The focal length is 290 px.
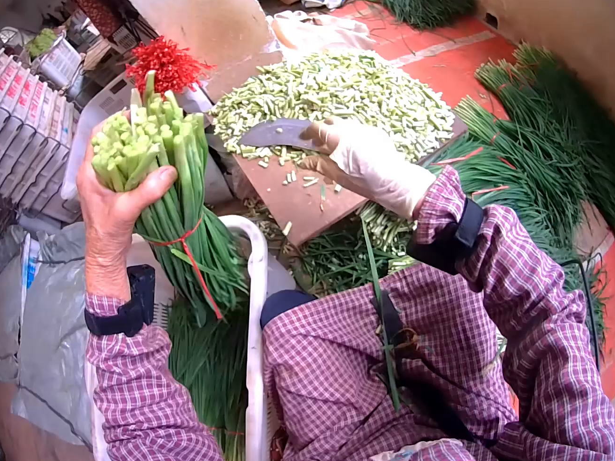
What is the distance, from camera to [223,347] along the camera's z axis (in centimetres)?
74.0

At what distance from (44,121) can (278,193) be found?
130.8 centimetres

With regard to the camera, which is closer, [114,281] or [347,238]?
[114,281]

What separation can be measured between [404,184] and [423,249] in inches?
3.20

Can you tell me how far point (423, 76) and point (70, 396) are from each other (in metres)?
1.653

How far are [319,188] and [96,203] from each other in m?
0.355

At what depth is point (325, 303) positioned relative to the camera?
44.7cm

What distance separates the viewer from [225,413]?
0.667m

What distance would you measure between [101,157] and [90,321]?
0.157 metres

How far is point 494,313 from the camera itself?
275mm

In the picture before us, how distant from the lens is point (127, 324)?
23.2cm

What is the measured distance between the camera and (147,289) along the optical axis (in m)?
0.287

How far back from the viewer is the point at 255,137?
1.802ft

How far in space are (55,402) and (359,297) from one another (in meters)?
0.863

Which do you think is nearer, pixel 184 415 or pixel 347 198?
pixel 184 415

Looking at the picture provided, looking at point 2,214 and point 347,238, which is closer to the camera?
point 347,238

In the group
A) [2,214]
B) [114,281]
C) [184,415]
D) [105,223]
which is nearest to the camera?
[105,223]

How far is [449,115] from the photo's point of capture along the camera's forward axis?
49.4cm

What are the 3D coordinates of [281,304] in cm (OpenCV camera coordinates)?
(-4.1, 12.0, 45.9)

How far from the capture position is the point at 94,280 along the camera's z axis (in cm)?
21.0

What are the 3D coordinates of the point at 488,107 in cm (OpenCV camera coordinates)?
(72.0, -46.3, 88.1)

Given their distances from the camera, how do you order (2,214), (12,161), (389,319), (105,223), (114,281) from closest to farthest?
1. (105,223)
2. (114,281)
3. (389,319)
4. (12,161)
5. (2,214)

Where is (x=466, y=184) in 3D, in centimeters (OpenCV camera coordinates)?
(39.3, -11.1, 62.3)
